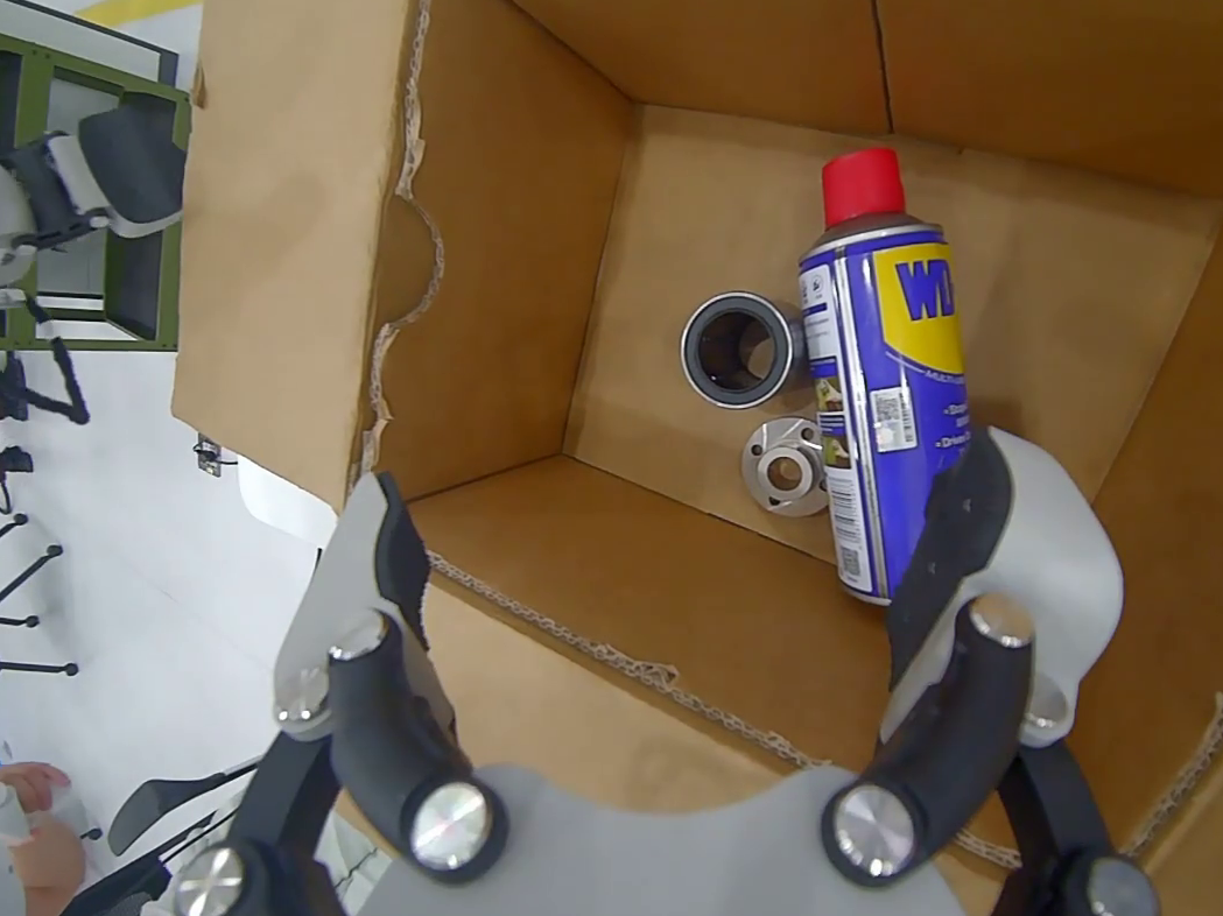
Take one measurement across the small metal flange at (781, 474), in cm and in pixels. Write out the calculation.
Actual size ≈ 5.5 cm
Edges: (775, 418), (787, 518)
Apparent size = √((787 − 775)² + (518 − 418)²) = 101 px
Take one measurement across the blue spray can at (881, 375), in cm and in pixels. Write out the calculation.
Actual size ≈ 6.2 cm
Edges: (813, 384), (963, 366)
Apparent size = √((963 − 813)² + (384 − 366)²) = 151 px
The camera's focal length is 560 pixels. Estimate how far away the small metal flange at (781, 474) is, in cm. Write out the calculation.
Distance from the camera = focal length × actual size ÷ apparent size = 560 × 5.5 ÷ 101 = 30.5 cm
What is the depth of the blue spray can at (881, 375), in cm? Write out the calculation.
Distance from the camera = focal length × actual size ÷ apparent size = 560 × 6.2 ÷ 151 = 23.0 cm
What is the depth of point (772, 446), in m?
0.304
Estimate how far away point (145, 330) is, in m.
1.439
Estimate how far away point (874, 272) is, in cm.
22.1
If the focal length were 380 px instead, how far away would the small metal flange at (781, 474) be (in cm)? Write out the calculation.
Distance from the camera = focal length × actual size ÷ apparent size = 380 × 5.5 ÷ 101 = 20.7 cm
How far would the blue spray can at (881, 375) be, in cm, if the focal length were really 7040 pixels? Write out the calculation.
Distance from the camera = focal length × actual size ÷ apparent size = 7040 × 6.2 ÷ 151 = 289.1 cm
